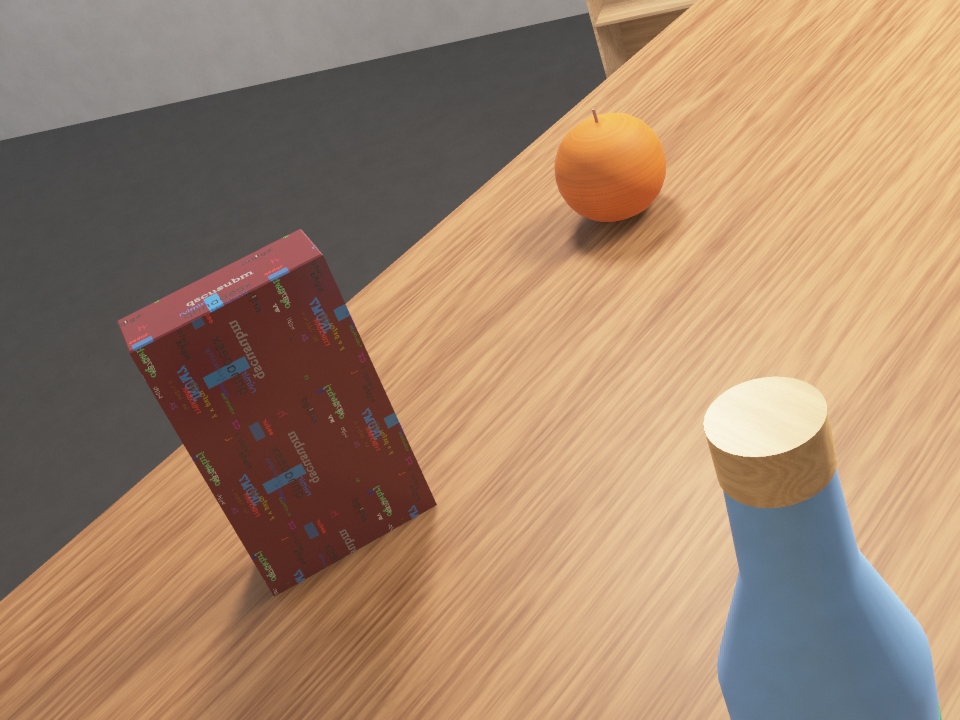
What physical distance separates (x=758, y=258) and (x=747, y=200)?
0.252 ft

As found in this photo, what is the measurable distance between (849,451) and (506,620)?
0.634 ft

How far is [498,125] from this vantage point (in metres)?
3.073

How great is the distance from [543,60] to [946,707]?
3.021 meters

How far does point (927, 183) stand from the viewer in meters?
0.776

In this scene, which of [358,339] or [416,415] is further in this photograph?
[416,415]

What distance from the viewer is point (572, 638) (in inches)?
22.15

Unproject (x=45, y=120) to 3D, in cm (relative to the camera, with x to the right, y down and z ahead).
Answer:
(-155.3, -85.6, 426.2)

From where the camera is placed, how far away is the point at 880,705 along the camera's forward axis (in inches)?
12.49

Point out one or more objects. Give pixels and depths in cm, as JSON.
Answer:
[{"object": "box", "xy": [280, 409], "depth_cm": 60.4}]

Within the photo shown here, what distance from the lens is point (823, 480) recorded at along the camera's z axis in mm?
290

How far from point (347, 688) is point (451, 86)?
9.727 ft

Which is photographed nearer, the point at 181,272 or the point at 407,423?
the point at 407,423

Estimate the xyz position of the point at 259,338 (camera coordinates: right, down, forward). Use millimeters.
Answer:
(-108, -11, 583)

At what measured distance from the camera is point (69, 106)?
419.8cm

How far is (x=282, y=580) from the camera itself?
649mm

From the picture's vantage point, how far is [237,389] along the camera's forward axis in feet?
1.935

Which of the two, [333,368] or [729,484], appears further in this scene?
[333,368]
